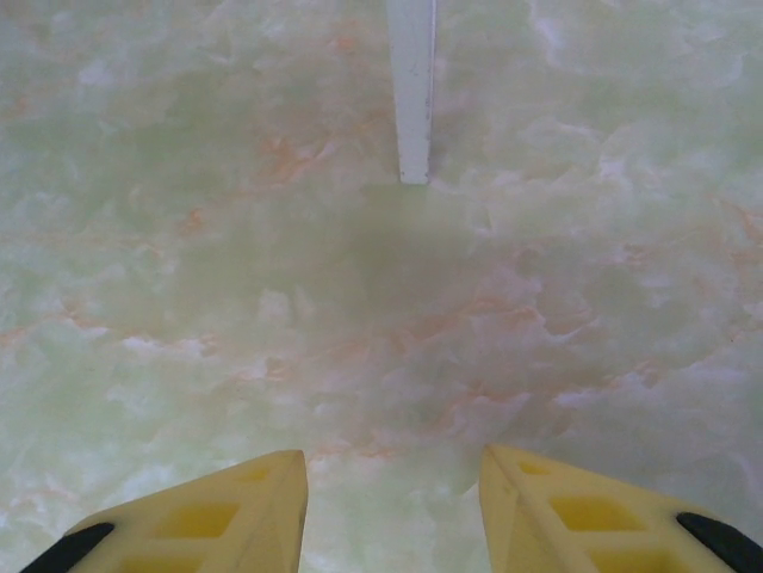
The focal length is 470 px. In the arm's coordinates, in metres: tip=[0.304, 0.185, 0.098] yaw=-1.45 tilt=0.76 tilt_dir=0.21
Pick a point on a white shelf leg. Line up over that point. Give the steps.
White shelf leg: at (411, 90)
Spot straight below the gripper: (413, 458)
Offset right in the picture ≈ 0.007 m
Offset up in the picture ≈ 0.110 m
Picture right, in the arm's axes = (cos(yaw), sin(yaw)) = (cos(-1.45), sin(-1.45)) = (0.121, -0.993)
Picture up, in the arm's axes = (-sin(yaw), cos(yaw)) = (0.993, 0.121)
Move = offset right × picture right + offset up × picture up = 0.007 × (0.121, -0.993) + 0.110 × (0.993, 0.121) = (0.110, 0.006) m
New position = tip + move = (0.304, 0.185) + (0.110, 0.006) = (0.414, 0.191) m
Distance to move = √(0.110² + 0.006²) = 0.110 m
Lined up before the move (within 0.02 m)? 0.110 ≥ 0.02, so no
